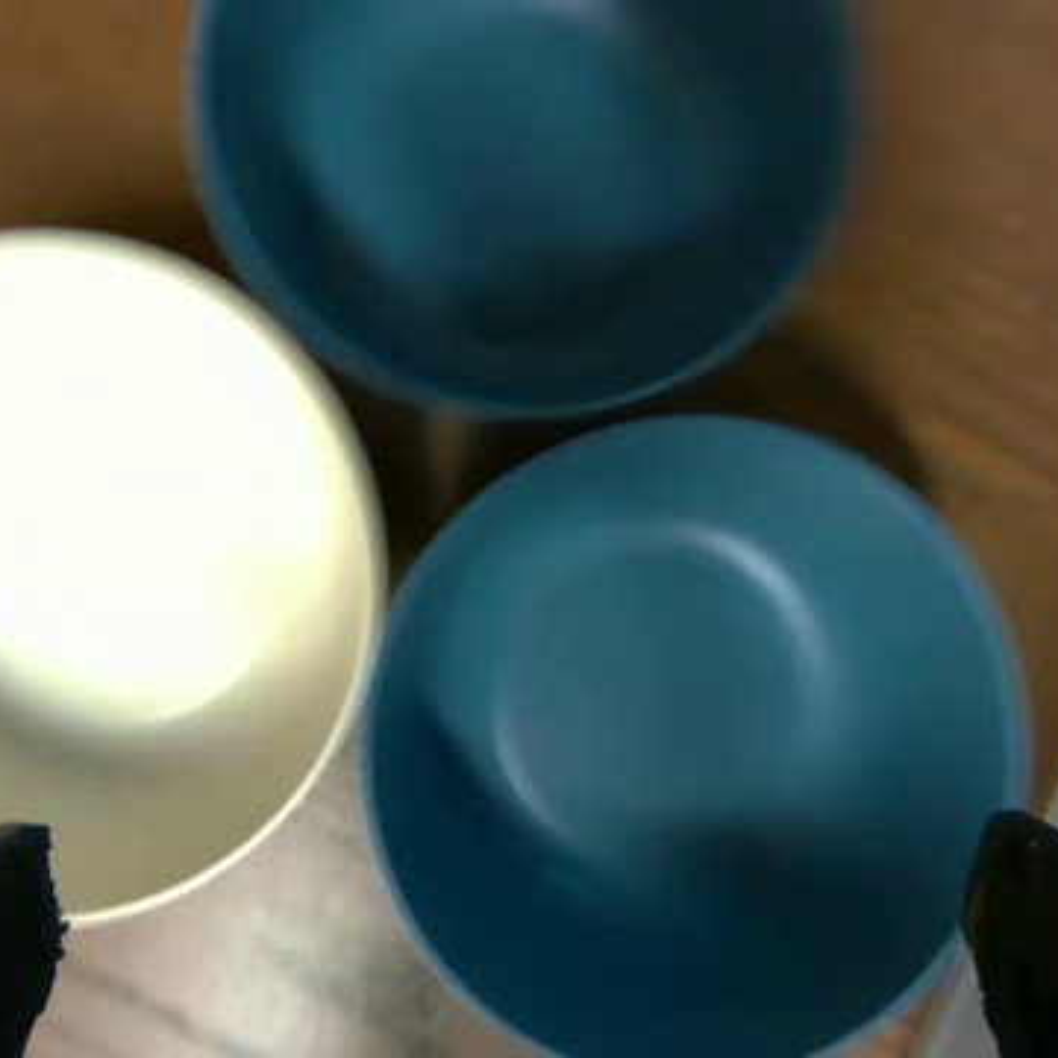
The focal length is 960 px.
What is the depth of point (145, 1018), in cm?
29.4
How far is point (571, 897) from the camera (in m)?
0.293
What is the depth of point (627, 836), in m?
0.301
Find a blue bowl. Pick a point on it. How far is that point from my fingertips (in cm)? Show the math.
Where the fingertips would meet: pixel (480, 868), depth ≈ 9.5 cm
Blue bowl: pixel (697, 724), depth ≈ 30.3 cm
Ahead = object depth - fingertip depth = 30.3 - 9.5 = 20.8 cm
Right of the fingertips ≈ 6.7 cm
Down from the fingertips ≈ 2.8 cm
Distance = sqrt(ahead^2 + right^2 + down^2) = sqrt(20.8^2 + 6.7^2 + 2.8^2) = 22.0 cm
